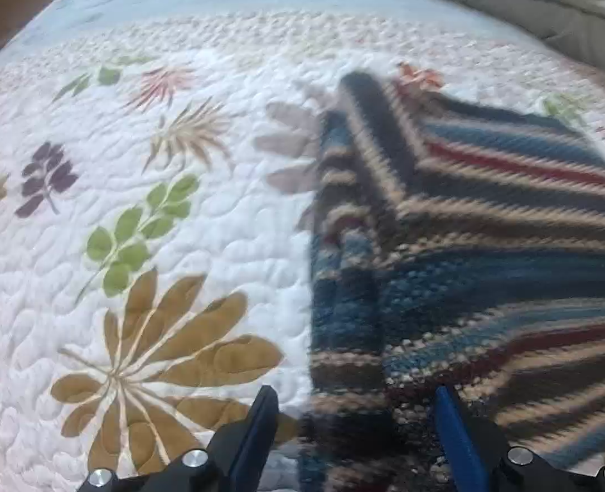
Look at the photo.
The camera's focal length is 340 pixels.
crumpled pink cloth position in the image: not in this picture
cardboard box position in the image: can't see any cardboard box
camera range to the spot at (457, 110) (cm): 19
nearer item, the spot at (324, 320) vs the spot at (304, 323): spot at (324, 320)
